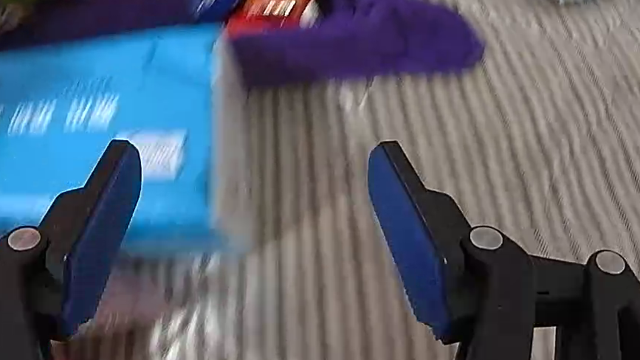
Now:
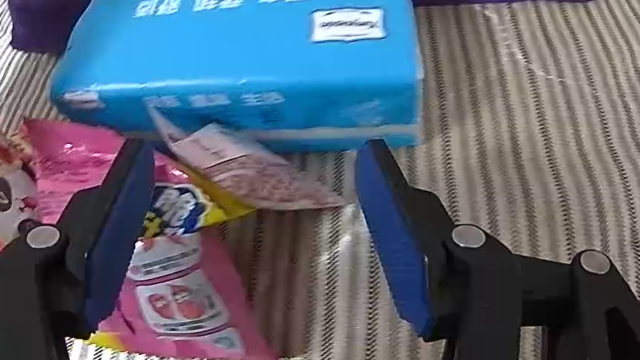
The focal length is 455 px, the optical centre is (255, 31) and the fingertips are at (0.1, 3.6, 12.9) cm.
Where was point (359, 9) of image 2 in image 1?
[161, 131]
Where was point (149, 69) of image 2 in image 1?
out of view
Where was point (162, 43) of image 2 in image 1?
out of view
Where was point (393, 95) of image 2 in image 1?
[189, 227]
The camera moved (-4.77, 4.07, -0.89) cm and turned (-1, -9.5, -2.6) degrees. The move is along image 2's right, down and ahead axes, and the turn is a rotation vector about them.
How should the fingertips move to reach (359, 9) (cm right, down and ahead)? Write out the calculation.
Match in image 1: (161, 131)
Lens distortion: small
Without the rotation = (161, 131) rotated by (1, 9.5, 2.6) degrees = (234, 118)
Parallax in x = 234 - 359 = -125 px
Pixels from centre = 234 - 255 = -21 px
Depth = (focal length * move right - pixels from centre * move ahead) / parallax = (455 * (-4.77) - (-21) * (-0.89)) / (-125) = (-2170.35 - 18.69) / (-125) = -2189.04 / (-125) = 17.5 cm
Right of the camera = (x - centre x) * depth / focal length = (359 - 255) * 17.5 / 455 = 4.0 cm
Down from the camera = (y - centre y) * depth / focal length = (9 - 31) * 17.5 / 455 = -0.8 cm
Offset = (right, down, depth) - fingertips = (4.0, -0.8, 17.5) - (0.1, 3.6, 12.9) = (3.9, -4.4, 4.6) cm
Would the fingertips close on that exact spot? no
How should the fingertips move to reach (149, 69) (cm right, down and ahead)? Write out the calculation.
Match in image 1: out of view, so can't triangulate
Estimated depth ~ 17.5 cm
Right of the camera = (x - centre x) * depth / focal length = (149 - 255) * 17.5 / 455 = -4.1 cm
Down from the camera = (y - centre y) * depth / focal length = (69 - 31) * 17.5 / 455 = 1.5 cm
Offset = (right, down, depth) - fingertips = (-4.1, 1.5, 17.5) - (0.1, 3.6, 12.9) = (-4.2, -2.1, 4.6) cm
Would the fingertips close on that exact spot? no
